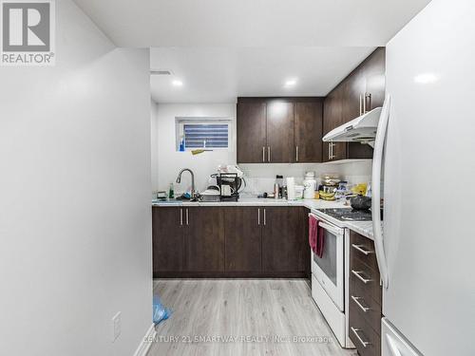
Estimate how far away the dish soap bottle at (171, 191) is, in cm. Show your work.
Opposite edges: (171, 182), (171, 199)
Physical size ≈ 23.3 cm
Apparent size = 199 - 182 = 17 px
Focal length ≈ 260 px
Depth = focal length × physical size / apparent size = 260 × 23.3 / 17 = 356.4 cm
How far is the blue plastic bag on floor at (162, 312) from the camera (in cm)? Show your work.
Opposite edges: (156, 296), (156, 324)
Physical size ≈ 25.7 cm
Apparent size = 324 - 296 = 28 px
Depth = focal length × physical size / apparent size = 260 × 25.7 / 28 = 238.6 cm
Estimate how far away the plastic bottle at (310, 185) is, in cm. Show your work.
Opposite edges: (309, 171), (310, 199)
Physical size ≈ 38.4 cm
Apparent size = √((310 - 309)² + (199 - 171)²) = 28 px
Depth = focal length × physical size / apparent size = 260 × 38.4 / 28 = 356.6 cm
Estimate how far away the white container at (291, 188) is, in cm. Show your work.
Opposite edges: (290, 176), (291, 200)
Physical size ≈ 30.7 cm
Apparent size = √((291 - 290)² + (200 - 176)²) = 24 px
Depth = focal length × physical size / apparent size = 260 × 30.7 / 24 = 332.6 cm
